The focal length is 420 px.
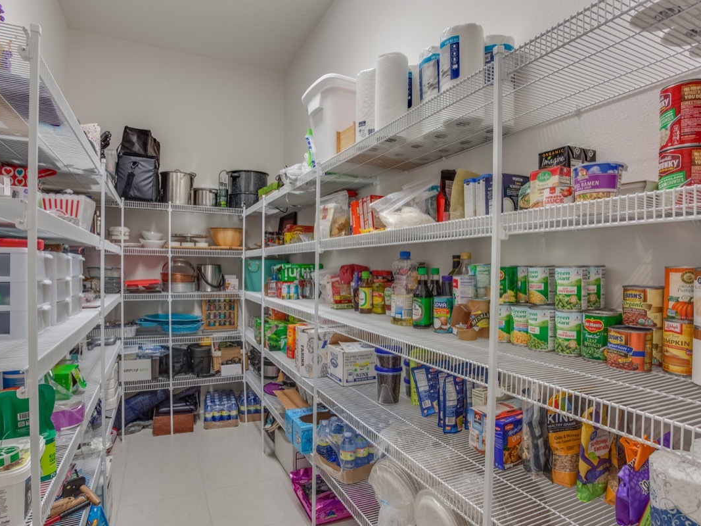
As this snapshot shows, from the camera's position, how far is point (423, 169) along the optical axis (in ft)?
6.76

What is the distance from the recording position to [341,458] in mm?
1926

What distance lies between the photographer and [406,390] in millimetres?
1988

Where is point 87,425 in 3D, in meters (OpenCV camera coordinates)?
(-1.13, 0.70, 1.77)

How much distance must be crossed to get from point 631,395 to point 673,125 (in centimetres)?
52

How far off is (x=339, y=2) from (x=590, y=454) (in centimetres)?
311

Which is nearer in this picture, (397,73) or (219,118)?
(397,73)

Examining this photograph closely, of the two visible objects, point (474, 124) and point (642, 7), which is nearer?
point (642, 7)

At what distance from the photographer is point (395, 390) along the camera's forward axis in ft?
6.25

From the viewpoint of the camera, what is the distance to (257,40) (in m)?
3.65

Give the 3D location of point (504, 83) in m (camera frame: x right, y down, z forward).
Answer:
(0.48, -0.57, 1.32)

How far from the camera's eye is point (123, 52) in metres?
3.69

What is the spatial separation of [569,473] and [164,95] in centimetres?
414

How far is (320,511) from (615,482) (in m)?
1.56

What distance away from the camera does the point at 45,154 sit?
1.94 metres

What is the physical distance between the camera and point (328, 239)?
2.04m

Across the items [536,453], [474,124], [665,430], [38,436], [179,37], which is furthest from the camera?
[179,37]

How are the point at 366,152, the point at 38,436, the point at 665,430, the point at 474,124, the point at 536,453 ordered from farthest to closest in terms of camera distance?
the point at 366,152 > the point at 474,124 > the point at 536,453 > the point at 38,436 > the point at 665,430

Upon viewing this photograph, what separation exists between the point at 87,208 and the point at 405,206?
1.63m

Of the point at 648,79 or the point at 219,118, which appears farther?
the point at 219,118

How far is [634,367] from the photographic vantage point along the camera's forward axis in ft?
3.11

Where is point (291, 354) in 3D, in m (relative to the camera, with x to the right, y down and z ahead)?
(-0.39, 0.61, 2.77)

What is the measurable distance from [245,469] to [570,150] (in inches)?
105
